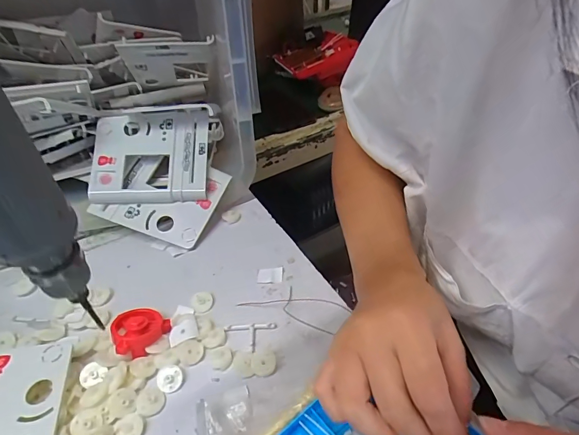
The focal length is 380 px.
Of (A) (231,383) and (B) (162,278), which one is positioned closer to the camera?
(A) (231,383)

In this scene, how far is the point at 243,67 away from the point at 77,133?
0.25m

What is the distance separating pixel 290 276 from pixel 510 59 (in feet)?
0.95

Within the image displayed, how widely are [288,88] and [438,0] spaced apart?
19.34 inches

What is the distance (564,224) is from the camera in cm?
22.7

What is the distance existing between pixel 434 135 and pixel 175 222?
1.051ft

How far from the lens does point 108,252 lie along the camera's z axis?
1.586 ft

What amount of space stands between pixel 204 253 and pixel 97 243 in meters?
0.15

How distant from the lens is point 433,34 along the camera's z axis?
268 millimetres

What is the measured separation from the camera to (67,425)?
12.21 inches

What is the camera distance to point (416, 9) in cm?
27.7

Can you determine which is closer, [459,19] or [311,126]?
[459,19]

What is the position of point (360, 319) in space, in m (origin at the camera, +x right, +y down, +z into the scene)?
(0.046, 0.066, 0.249)

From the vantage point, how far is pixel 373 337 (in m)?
0.24

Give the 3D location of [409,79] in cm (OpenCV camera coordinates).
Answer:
(9.4, -10.7, 29.8)

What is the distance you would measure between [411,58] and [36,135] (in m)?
0.48

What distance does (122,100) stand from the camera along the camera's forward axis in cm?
59.7

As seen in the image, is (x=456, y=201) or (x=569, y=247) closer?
(x=569, y=247)

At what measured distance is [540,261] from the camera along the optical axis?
243 mm

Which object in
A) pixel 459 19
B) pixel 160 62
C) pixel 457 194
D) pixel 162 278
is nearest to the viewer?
pixel 459 19

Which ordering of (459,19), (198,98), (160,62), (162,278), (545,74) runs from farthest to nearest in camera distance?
(198,98)
(160,62)
(162,278)
(459,19)
(545,74)

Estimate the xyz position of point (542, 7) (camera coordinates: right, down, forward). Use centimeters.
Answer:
(13.8, -11.5, 21.0)

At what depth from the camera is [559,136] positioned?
0.728 feet
